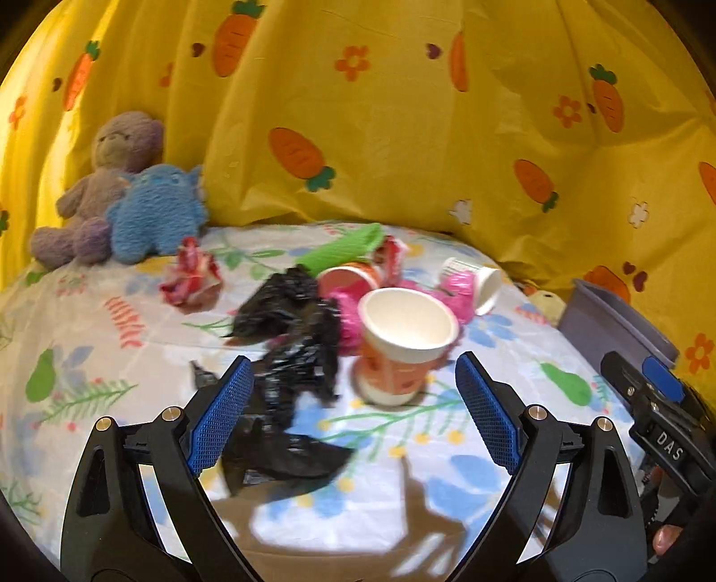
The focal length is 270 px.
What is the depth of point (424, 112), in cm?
39.2
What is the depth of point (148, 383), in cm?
17.9
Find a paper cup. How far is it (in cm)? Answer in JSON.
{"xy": [408, 328], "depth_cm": 21.1}
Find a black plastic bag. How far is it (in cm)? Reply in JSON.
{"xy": [269, 312], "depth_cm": 22.4}
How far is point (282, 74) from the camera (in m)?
0.386
